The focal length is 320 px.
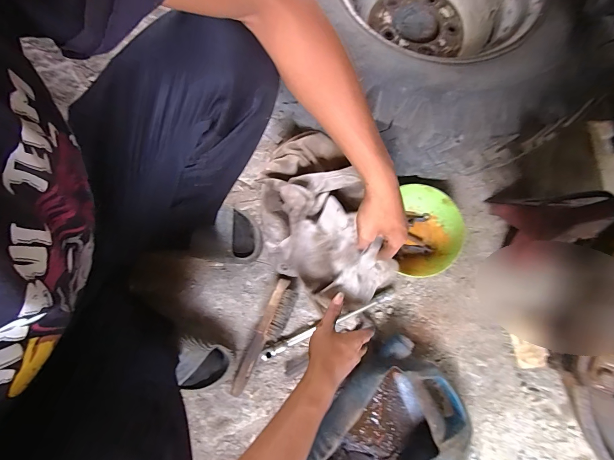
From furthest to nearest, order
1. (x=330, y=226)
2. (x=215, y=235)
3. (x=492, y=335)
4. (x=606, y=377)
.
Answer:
(x=492, y=335) → (x=215, y=235) → (x=330, y=226) → (x=606, y=377)

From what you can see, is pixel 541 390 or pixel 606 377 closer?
pixel 606 377

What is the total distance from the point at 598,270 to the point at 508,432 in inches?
21.91

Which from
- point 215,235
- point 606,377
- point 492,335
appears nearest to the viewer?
point 606,377

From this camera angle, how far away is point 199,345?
59.6cm

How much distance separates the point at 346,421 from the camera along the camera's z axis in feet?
1.872

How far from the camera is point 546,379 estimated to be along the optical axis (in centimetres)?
66.2

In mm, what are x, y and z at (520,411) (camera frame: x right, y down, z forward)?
(437, 372, 655)

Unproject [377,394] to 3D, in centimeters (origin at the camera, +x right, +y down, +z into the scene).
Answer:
(14.4, 33.9, 65.7)

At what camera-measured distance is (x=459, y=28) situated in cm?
78.1

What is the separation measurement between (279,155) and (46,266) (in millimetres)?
476

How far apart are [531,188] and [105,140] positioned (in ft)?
2.676

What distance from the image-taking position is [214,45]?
0.297 m

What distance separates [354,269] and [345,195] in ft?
0.525

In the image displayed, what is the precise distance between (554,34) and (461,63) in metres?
0.166

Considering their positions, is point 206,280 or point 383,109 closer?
point 383,109

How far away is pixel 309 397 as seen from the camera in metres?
0.386

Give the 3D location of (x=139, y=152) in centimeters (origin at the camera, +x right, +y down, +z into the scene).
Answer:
(-18.1, -8.4, 34.4)

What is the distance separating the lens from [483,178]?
768 millimetres

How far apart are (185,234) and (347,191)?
30.5 centimetres

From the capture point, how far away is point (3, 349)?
21.3cm

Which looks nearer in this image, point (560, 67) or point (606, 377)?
point (606, 377)

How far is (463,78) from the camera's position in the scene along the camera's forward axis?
1.862 feet
